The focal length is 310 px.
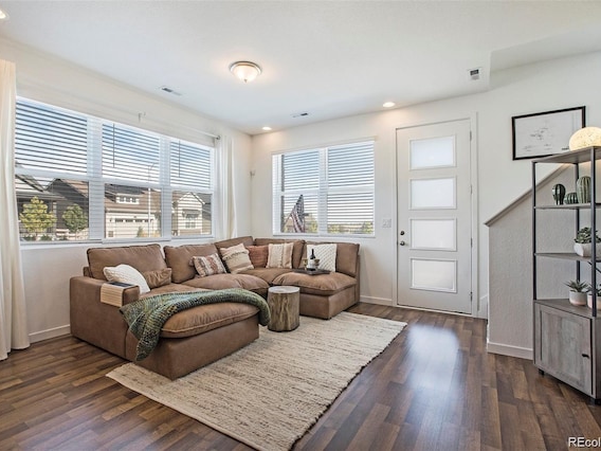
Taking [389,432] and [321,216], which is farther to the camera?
[321,216]

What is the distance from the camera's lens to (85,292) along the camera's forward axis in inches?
111

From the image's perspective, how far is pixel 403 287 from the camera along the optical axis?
14.0 feet

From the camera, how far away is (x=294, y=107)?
425 cm

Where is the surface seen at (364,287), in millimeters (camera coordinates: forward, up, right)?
(4526, -910, 938)

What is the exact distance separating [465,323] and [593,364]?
63.1 inches

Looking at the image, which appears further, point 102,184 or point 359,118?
point 359,118

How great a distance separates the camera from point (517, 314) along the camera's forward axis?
2.67 m

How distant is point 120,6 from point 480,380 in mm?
3784

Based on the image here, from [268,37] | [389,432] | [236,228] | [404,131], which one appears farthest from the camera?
[236,228]

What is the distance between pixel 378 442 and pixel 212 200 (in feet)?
13.4

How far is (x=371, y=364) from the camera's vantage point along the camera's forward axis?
8.22ft

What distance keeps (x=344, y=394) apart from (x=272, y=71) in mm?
3025

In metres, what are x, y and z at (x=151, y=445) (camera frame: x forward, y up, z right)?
(1.56, -1.12, -0.76)

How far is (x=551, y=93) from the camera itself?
3.40m

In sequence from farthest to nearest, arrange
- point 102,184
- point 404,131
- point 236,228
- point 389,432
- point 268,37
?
point 236,228 → point 404,131 → point 102,184 → point 268,37 → point 389,432

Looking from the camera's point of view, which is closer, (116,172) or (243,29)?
(243,29)

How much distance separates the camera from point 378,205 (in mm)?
4458

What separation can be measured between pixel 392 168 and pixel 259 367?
3164 mm

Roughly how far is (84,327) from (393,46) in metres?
3.84

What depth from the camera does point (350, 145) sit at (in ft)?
15.4

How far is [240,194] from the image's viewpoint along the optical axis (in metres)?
5.38

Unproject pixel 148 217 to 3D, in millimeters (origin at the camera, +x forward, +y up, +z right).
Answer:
(4028, 104, -1997)
